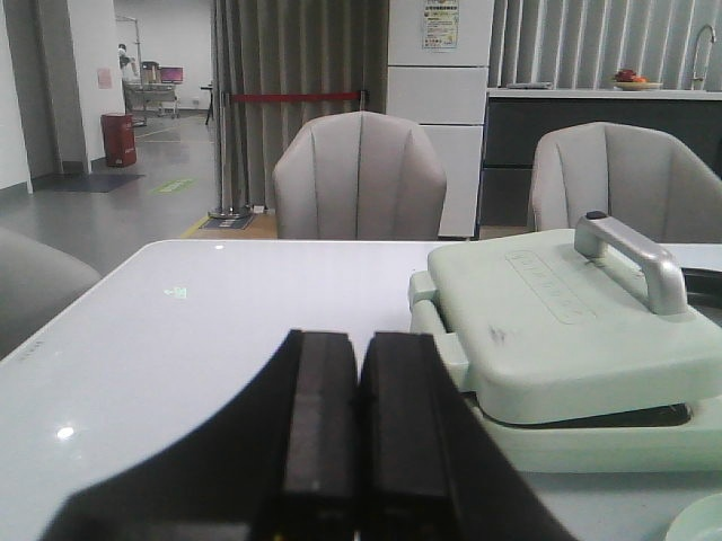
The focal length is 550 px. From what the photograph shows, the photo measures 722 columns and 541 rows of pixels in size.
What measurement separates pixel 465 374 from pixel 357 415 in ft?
1.003

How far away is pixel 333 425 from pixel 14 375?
54.4 centimetres

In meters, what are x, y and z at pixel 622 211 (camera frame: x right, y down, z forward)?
(0.650, -0.085, 1.390)

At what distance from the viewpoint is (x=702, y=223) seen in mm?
1301

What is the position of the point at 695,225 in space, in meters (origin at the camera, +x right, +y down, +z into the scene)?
(0.783, -0.046, 1.310)

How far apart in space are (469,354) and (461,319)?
0.145 ft

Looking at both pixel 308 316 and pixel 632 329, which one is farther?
pixel 308 316

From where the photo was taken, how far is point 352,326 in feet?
2.061

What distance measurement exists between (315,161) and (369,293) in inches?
37.46

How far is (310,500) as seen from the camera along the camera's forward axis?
0.071 metres

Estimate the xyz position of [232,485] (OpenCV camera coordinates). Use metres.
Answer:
(-0.015, 0.028, 0.066)

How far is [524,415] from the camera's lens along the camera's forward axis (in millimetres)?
346

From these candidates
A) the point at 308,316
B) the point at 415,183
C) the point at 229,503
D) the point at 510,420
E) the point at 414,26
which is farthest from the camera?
the point at 414,26

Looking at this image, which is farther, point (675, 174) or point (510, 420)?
point (675, 174)

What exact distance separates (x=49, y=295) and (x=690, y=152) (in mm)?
1381

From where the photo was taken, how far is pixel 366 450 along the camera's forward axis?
0.081 m

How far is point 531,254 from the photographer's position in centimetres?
50.6

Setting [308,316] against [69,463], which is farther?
[308,316]

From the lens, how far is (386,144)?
1.619 metres

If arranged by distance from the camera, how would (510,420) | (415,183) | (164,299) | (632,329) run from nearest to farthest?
(510,420), (632,329), (164,299), (415,183)

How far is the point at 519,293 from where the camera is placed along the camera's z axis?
439 millimetres

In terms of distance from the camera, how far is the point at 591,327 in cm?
38.1

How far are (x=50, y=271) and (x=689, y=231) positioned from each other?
4.340ft
